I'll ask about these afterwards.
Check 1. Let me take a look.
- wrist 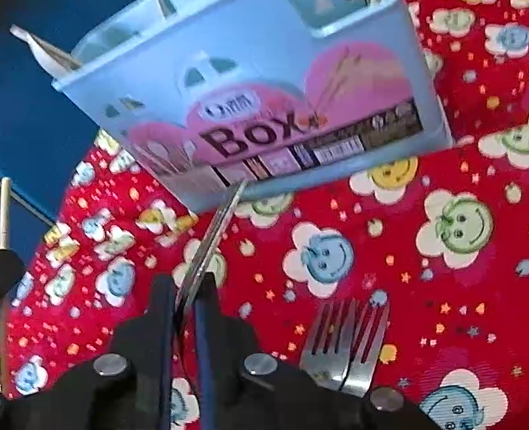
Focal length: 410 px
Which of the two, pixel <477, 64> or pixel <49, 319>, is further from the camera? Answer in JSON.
{"result": "pixel <49, 319>"}
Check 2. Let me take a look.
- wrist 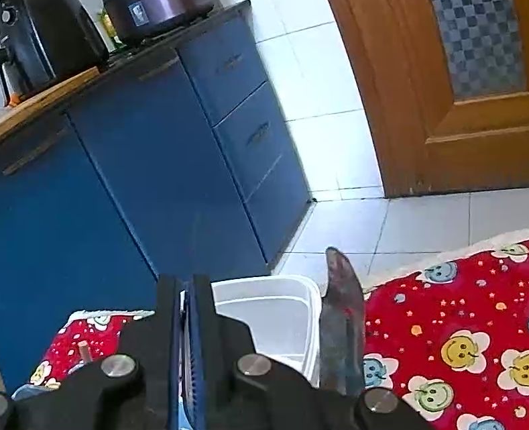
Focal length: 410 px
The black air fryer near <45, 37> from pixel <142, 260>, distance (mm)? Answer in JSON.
{"result_mm": 569}
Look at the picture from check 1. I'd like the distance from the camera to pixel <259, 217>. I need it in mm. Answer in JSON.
{"result_mm": 244}
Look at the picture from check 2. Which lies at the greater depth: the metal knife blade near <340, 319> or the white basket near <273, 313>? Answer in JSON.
{"result": "white basket"}
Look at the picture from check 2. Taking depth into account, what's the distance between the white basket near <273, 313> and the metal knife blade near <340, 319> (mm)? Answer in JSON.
{"result_mm": 195}
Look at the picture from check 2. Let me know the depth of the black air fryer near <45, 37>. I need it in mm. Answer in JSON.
{"result_mm": 791}
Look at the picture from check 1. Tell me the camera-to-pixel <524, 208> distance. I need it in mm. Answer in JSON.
{"result_mm": 167}
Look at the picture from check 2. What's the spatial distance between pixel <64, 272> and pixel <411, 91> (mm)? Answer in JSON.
{"result_mm": 1067}
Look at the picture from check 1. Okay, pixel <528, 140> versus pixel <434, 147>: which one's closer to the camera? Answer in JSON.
{"result": "pixel <528, 140>"}
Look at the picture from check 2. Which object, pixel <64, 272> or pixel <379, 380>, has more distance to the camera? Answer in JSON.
{"result": "pixel <64, 272>"}
